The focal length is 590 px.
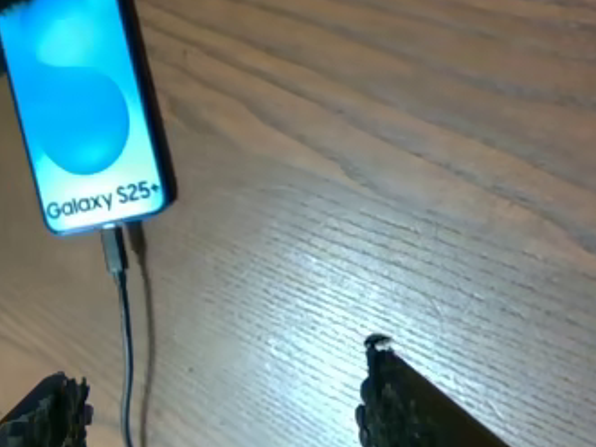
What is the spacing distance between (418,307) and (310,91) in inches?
3.89

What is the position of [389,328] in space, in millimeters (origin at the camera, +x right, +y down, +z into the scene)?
(37, 44, 256)

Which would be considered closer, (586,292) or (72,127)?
(586,292)

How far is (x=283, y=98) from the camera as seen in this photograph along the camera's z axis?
25.3 centimetres

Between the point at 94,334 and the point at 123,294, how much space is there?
4.5 centimetres

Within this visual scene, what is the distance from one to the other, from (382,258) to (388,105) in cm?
6.2

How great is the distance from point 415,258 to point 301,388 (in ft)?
0.283

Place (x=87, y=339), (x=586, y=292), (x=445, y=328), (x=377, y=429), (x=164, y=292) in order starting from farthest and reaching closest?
(x=87, y=339)
(x=164, y=292)
(x=445, y=328)
(x=586, y=292)
(x=377, y=429)

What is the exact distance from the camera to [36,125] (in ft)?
0.948

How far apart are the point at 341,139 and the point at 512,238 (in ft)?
0.243

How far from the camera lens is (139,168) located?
11.13 inches

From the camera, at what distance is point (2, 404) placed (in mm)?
395

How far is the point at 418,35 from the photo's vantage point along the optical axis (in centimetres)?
22.5

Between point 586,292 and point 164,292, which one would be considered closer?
point 586,292

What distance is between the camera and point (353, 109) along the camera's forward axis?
241mm

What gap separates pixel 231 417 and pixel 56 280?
13.5cm

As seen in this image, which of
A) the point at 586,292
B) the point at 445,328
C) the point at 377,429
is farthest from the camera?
the point at 445,328

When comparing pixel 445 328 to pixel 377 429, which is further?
pixel 445 328

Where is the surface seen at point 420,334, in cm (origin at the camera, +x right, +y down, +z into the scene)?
(4.8, 4.5, 25.1)

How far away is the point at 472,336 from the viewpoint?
0.242 metres

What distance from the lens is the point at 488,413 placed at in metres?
0.246

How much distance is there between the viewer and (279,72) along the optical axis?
9.88 inches

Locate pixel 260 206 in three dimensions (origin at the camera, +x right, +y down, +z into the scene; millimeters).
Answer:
(-18, -8, 270)
